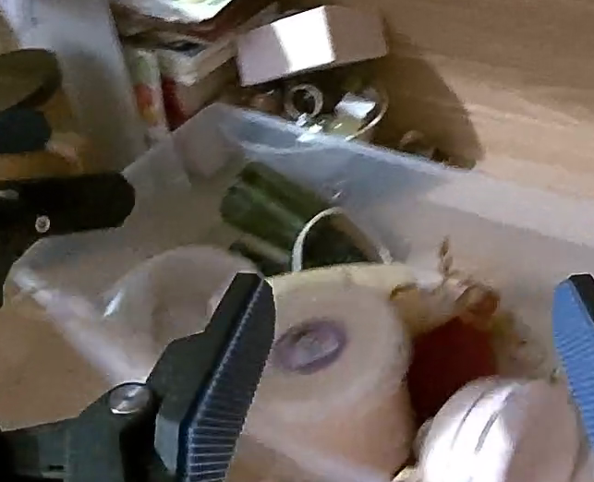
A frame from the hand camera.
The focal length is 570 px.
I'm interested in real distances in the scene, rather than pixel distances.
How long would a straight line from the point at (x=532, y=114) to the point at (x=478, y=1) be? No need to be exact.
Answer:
8 cm
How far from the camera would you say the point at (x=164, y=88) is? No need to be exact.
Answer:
34 cm
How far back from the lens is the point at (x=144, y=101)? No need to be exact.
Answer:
35 cm
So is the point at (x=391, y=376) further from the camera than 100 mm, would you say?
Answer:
Yes
